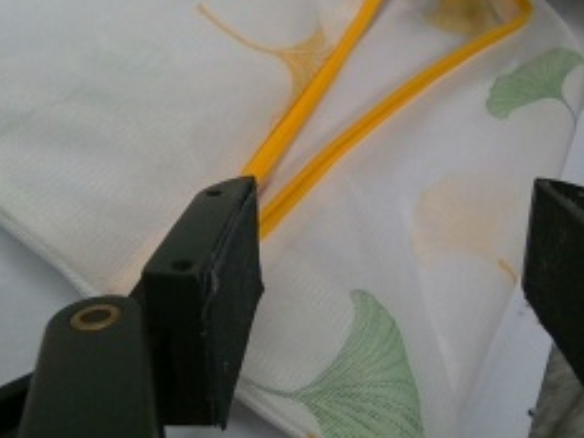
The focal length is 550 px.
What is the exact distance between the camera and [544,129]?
232 mm

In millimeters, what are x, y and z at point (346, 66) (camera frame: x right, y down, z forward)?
(21, -58, 207)

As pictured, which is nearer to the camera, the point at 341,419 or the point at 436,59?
the point at 341,419

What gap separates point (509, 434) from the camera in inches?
6.20

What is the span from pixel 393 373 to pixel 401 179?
0.224ft

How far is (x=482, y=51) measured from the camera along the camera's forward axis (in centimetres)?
24.2

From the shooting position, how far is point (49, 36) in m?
0.170

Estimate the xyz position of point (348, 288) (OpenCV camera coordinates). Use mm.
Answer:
(17, 20, 162)

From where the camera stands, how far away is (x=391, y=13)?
0.232 metres

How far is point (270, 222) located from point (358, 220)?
0.099ft

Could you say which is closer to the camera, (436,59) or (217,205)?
(217,205)

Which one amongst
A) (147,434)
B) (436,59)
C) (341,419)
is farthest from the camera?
(436,59)

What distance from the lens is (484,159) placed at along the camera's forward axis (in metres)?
0.209

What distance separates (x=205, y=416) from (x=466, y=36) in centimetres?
22.0

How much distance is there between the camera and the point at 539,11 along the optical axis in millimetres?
276

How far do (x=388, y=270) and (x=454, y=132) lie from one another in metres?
0.073

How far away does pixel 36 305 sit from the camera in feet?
0.437

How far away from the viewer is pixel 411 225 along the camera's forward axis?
18.1 centimetres

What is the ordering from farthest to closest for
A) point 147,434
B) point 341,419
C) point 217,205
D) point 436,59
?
point 436,59 → point 341,419 → point 217,205 → point 147,434

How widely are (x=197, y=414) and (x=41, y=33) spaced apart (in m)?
0.138

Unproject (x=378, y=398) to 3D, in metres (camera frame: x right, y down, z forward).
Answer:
(0.024, 0.049, 0.148)

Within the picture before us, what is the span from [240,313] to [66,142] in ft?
0.290
